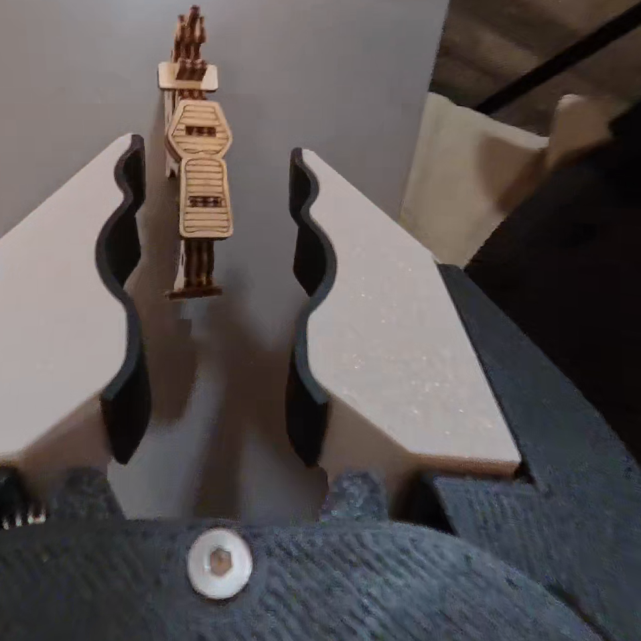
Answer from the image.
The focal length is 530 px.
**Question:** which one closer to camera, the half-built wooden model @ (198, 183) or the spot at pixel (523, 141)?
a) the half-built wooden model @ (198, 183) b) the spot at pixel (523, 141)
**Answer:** a

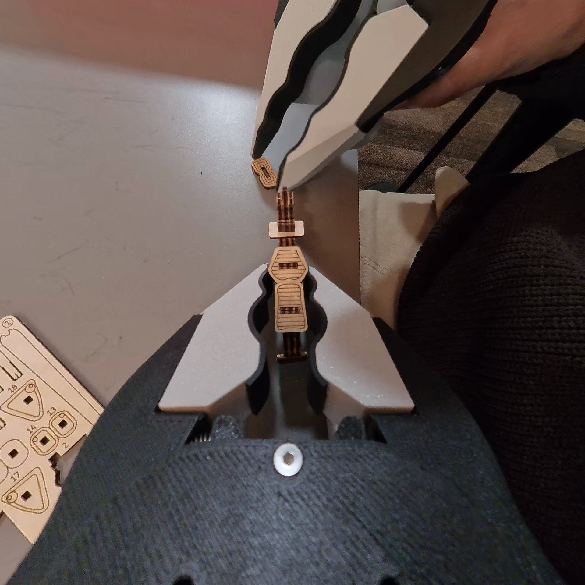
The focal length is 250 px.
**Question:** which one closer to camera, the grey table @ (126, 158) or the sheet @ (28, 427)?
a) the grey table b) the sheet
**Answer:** b

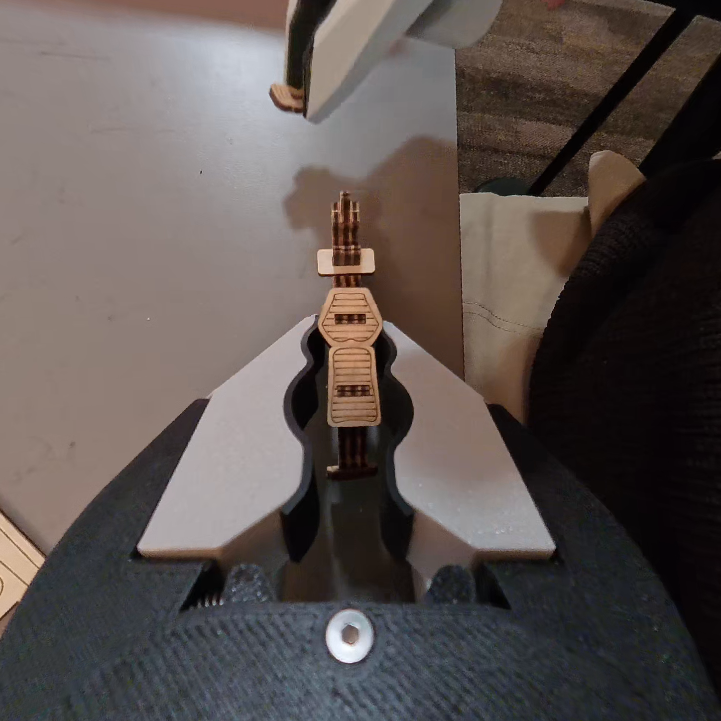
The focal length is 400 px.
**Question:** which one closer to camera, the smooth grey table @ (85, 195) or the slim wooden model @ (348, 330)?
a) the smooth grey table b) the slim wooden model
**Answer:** b

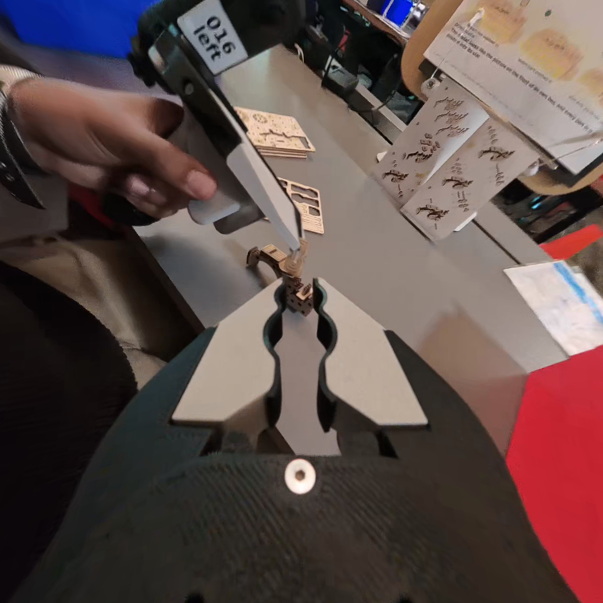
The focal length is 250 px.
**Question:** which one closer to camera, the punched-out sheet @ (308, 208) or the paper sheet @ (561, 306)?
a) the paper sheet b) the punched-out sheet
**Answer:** b

